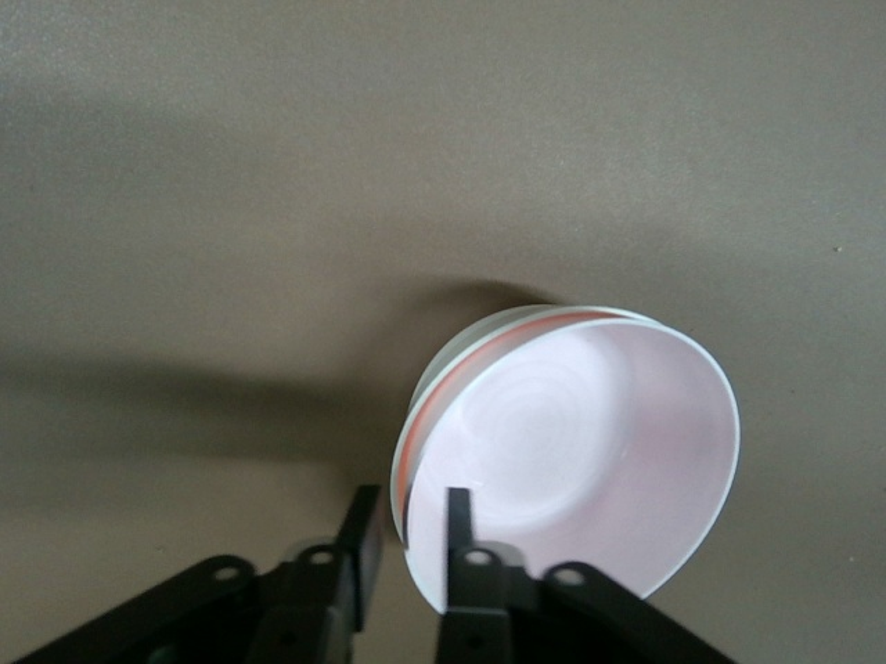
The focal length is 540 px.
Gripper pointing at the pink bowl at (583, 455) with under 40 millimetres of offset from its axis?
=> No.
